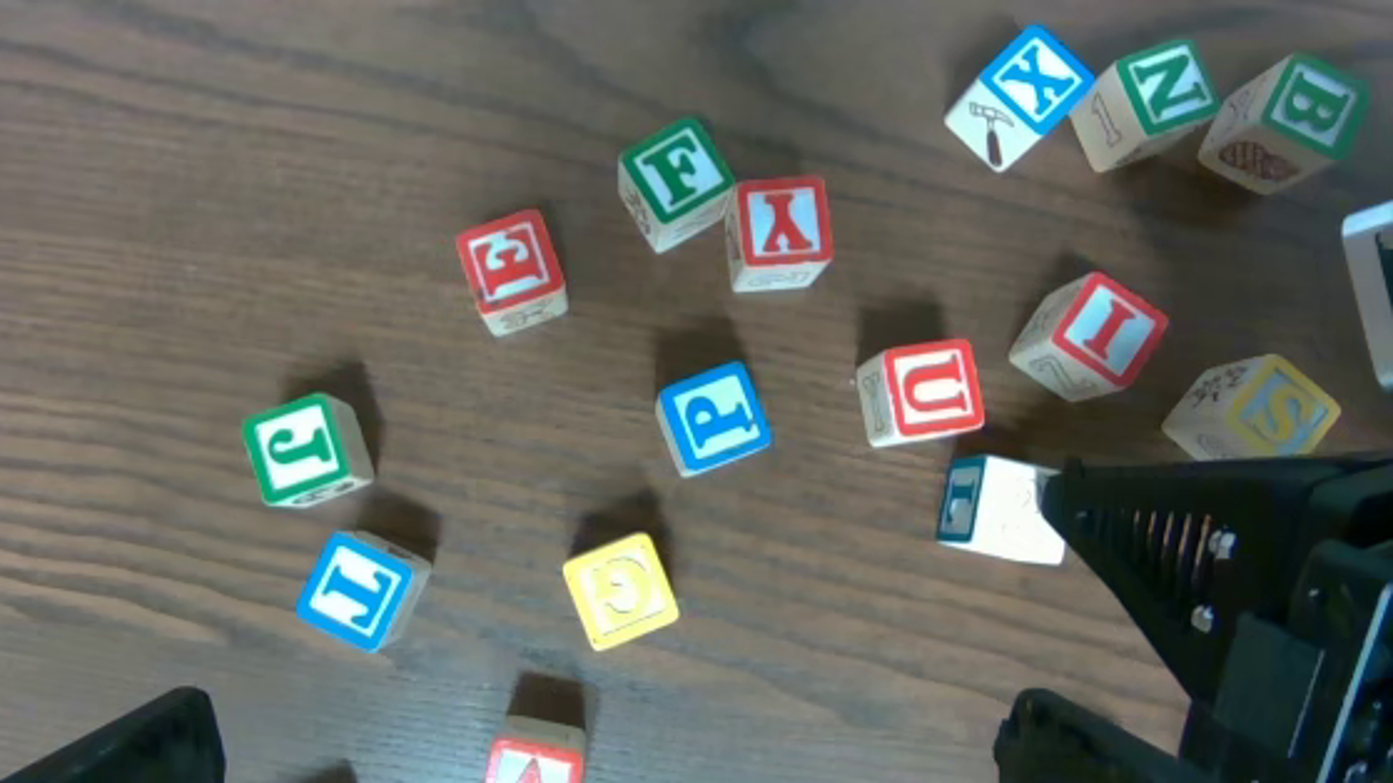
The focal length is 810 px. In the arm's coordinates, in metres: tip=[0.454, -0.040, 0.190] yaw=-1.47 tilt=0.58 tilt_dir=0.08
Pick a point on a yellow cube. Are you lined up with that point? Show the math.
Yellow cube: at (614, 574)
Going straight down, the gripper lands at: (589, 617)
Offset right in the picture ≈ 0.007 m
Offset up in the picture ≈ 0.013 m
Picture right, in the arm's axes = (cos(yaw), sin(yaw)) = (cos(-1.47), sin(-1.47)) = (0.101, -0.995)
Picture up, in the arm's axes = (-sin(yaw), cos(yaw)) = (0.995, 0.101)
Move = offset right * picture right + offset up * picture up = 0.007 * (0.101, -0.995) + 0.013 * (0.995, 0.101) = (0.014, -0.006) m
Goal = tip + move = (0.454, -0.040) + (0.014, -0.006) = (0.468, -0.046) m
Distance to move = sqrt(0.014^2 + (-0.006)^2) = 0.015 m
Lined up (within 0.02 m)? 0.015 < 0.02, so yes
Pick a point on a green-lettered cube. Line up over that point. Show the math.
Green-lettered cube: at (305, 435)
Going straight down, the gripper lands at: (589, 617)
Offset right in the picture ≈ -0.095 m
Offset up in the picture ≈ 0.058 m
Picture right, in the arm's axes = (cos(yaw), sin(yaw)) = (cos(-1.47), sin(-1.47)) = (0.101, -0.995)
Picture up, in the arm's axes = (-sin(yaw), cos(yaw)) = (0.995, 0.101)
Move = offset right * picture right + offset up * picture up = -0.095 * (0.101, -0.995) + 0.058 * (0.995, 0.101) = (0.048, 0.100) m
Goal = tip + move = (0.454, -0.040) + (0.048, 0.100) = (0.502, 0.060) m
Distance to move = sqrt(0.048^2 + 0.100^2) = 0.111 m
Lined up before moving (within 0.02 m)? 0.111 >= 0.02, so no
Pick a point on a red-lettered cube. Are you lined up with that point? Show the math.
Red-lettered cube: at (504, 248)
Going straight down, the gripper lands at: (589, 617)
Offset right in the picture ≈ -0.030 m
Offset up in the picture ≈ 0.122 m
Picture right, in the arm's axes = (cos(yaw), sin(yaw)) = (cos(-1.47), sin(-1.47)) = (0.101, -0.995)
Picture up, in the arm's axes = (-sin(yaw), cos(yaw)) = (0.995, 0.101)
Move = offset right * picture right + offset up * picture up = -0.030 * (0.101, -0.995) + 0.122 * (0.995, 0.101) = (0.118, 0.042) m
Goal = tip + move = (0.454, -0.040) + (0.118, 0.042) = (0.572, 0.002) m
Distance to move = sqrt(0.118^2 + 0.042^2) = 0.125 m
Lined up (within 0.02 m)? 0.125 >= 0.02, so no
